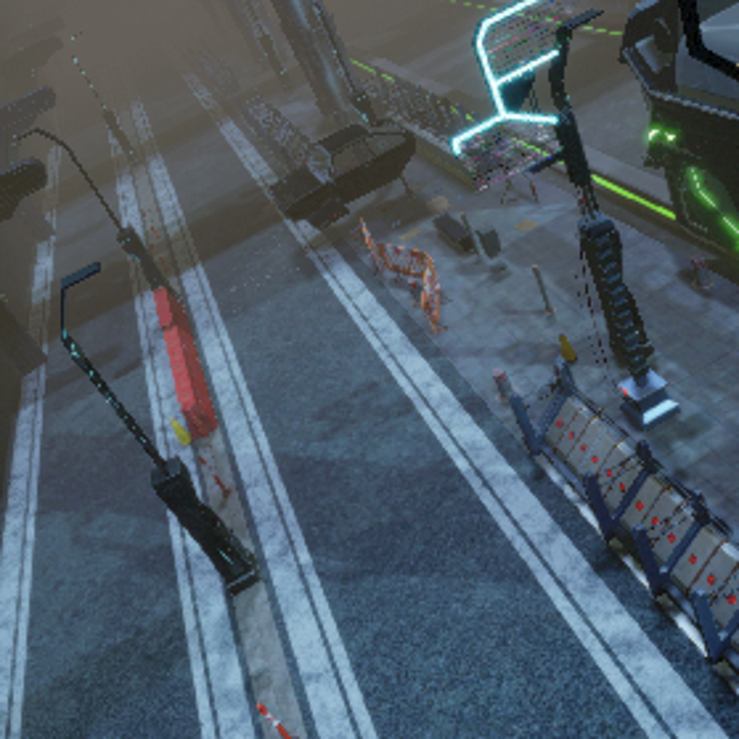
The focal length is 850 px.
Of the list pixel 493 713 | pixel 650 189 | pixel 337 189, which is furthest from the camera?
pixel 337 189

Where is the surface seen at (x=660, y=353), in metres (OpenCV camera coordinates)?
(5.08, -0.27, 14.16)

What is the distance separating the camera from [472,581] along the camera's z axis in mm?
11995

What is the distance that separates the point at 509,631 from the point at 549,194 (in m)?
12.6

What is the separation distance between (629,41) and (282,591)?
438 inches

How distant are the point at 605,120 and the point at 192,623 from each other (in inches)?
766

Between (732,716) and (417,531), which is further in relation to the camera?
(417,531)

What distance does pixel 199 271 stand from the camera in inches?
1022

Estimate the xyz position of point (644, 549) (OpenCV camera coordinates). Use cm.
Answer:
(338, 219, 995)

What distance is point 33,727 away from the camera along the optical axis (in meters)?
13.5

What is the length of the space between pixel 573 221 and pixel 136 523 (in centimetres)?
1135

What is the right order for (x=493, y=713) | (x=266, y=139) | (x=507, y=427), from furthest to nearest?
(x=266, y=139) → (x=507, y=427) → (x=493, y=713)

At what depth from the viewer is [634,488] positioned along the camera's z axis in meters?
11.2

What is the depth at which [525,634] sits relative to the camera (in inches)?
429

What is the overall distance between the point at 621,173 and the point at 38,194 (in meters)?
30.1

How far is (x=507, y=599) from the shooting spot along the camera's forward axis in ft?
37.6

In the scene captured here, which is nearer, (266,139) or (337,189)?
(337,189)

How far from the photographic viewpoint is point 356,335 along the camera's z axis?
1905 cm

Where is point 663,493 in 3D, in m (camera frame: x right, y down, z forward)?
(3.92, 1.64, 10.79)

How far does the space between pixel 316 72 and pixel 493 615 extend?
2389 centimetres

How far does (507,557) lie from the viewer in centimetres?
1207

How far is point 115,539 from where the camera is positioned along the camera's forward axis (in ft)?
54.6

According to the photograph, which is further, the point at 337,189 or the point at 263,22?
the point at 263,22
